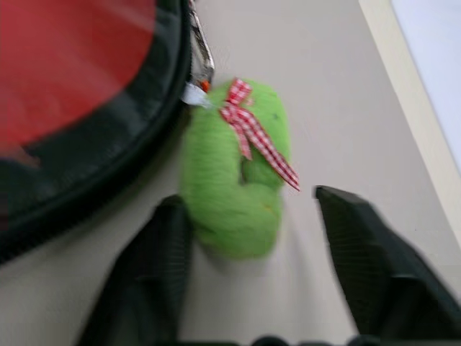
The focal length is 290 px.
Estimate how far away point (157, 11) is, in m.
0.112
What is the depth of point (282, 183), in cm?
11.4
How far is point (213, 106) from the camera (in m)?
0.102
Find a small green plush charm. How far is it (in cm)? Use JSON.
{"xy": [235, 169], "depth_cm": 9.3}
